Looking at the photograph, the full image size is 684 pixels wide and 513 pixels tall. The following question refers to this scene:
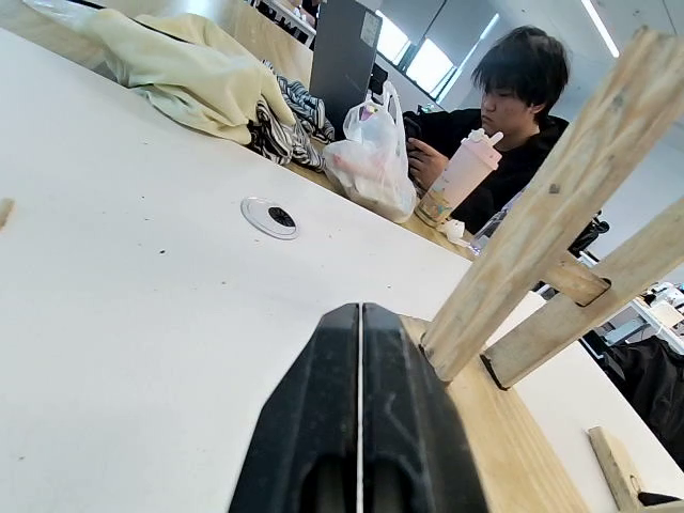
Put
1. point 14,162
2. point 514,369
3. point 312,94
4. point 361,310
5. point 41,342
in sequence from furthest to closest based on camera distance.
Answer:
point 312,94 → point 514,369 → point 14,162 → point 41,342 → point 361,310

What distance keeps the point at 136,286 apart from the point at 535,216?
229mm

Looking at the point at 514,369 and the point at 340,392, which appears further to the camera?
the point at 514,369

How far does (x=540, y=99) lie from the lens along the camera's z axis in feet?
2.563

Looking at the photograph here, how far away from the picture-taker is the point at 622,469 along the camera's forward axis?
345 millimetres

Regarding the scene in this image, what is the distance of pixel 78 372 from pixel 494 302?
215mm

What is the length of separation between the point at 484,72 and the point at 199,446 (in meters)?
0.962

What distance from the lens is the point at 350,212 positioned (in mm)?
442

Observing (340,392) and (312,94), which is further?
(312,94)

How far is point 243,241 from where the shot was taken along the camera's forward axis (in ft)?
0.884

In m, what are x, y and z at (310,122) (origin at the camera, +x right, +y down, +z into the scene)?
(-0.077, -0.292, 0.594)

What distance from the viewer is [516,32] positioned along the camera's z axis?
0.756 m

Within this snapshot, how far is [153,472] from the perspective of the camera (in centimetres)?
13.4

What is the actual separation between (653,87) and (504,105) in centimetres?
79.5

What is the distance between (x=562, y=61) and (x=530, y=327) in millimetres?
792

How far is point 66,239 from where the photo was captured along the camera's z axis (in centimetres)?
18.2

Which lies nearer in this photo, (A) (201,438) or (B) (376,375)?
(B) (376,375)

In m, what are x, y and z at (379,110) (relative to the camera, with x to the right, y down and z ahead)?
(0.044, -0.274, 0.520)

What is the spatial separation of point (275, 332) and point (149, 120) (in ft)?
0.824

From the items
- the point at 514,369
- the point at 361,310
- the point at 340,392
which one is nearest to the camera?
the point at 340,392

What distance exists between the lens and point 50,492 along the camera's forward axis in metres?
0.113

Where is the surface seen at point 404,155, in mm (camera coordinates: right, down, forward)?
(87, -209, 537)

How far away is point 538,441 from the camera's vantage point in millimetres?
280
